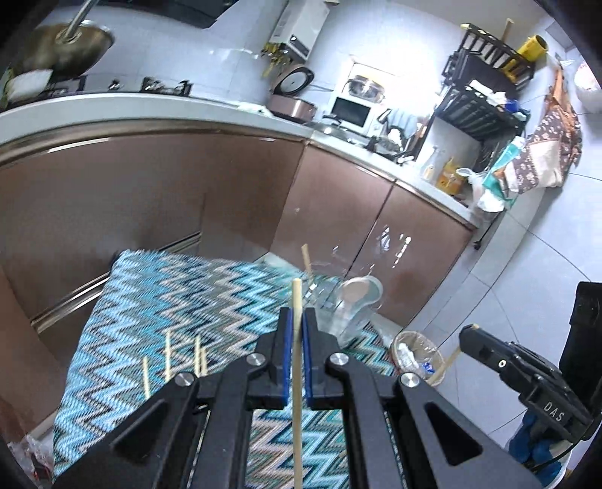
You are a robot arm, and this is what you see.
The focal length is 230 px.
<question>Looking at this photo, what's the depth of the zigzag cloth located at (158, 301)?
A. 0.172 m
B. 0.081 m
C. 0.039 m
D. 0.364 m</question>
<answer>D</answer>
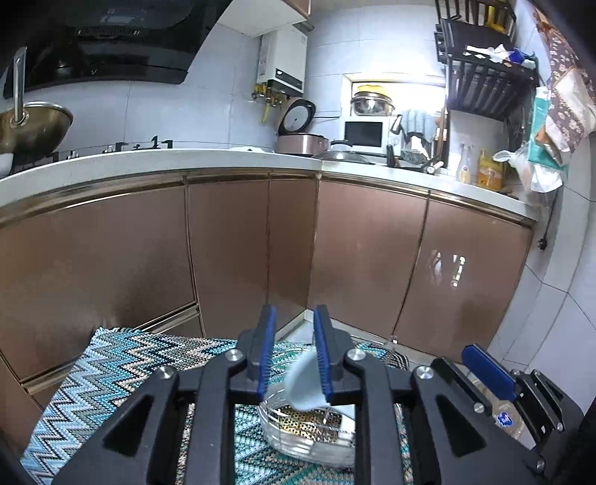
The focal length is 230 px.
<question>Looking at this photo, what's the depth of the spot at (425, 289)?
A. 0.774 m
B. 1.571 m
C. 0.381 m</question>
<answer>A</answer>
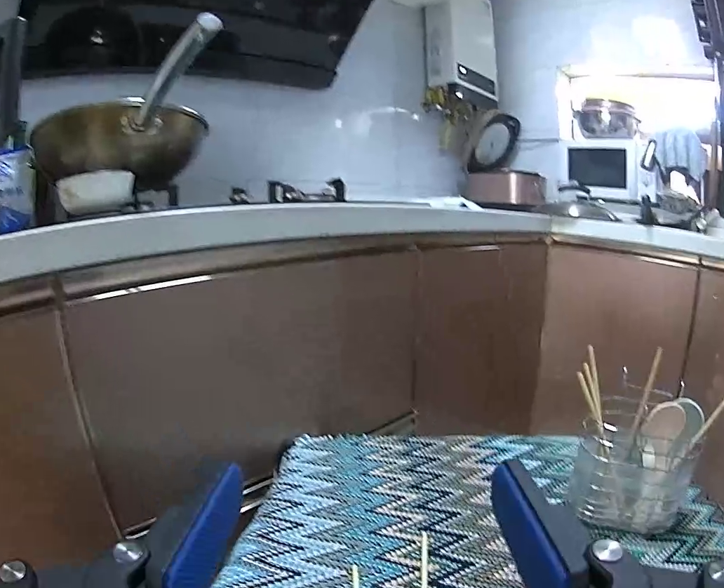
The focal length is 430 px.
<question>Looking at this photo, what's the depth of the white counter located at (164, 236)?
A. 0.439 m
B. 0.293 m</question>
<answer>A</answer>
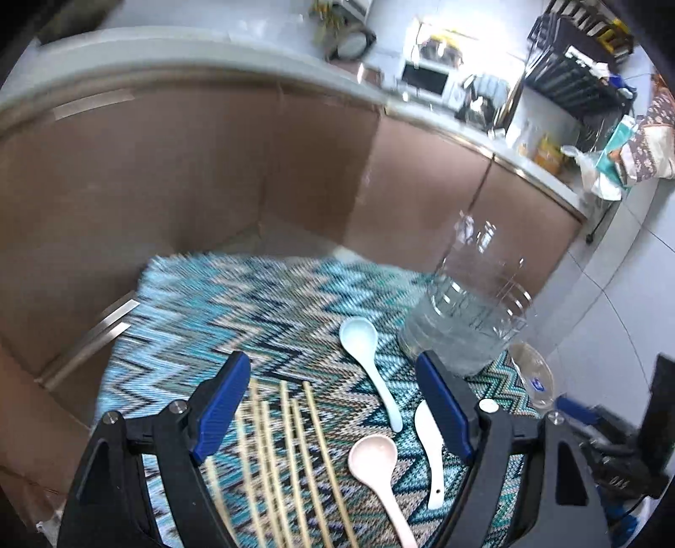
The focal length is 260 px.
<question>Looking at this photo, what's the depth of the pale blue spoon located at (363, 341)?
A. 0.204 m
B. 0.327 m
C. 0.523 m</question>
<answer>B</answer>
